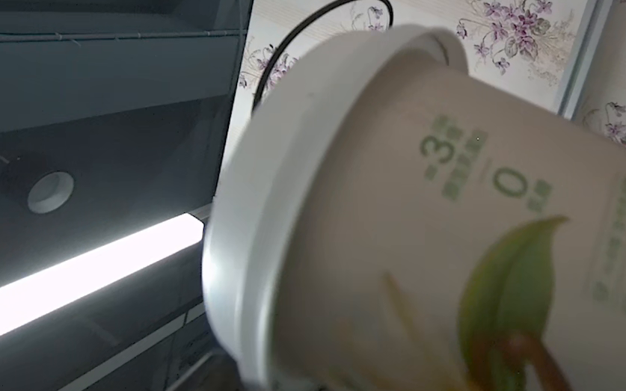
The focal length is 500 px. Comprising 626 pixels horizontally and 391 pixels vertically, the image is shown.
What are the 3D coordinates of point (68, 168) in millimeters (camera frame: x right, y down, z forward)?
(-1050, -150, 2690)

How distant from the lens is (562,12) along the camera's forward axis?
1.885ft

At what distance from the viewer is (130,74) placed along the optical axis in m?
2.499

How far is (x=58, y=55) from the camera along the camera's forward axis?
88.40 inches

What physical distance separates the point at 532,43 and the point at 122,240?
0.675 meters

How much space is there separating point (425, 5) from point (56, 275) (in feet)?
2.001

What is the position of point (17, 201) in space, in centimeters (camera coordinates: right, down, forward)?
(-109.4, -1.6, 239.6)

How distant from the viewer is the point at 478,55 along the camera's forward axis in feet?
2.184

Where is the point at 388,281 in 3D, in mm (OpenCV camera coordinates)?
(11, 10, 69)

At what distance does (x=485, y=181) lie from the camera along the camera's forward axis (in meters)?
0.067

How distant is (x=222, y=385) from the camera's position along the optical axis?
0.104 m

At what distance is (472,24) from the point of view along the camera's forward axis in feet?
2.158

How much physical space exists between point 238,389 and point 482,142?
0.221ft

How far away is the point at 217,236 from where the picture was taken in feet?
0.269

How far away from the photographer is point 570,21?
1.876 feet
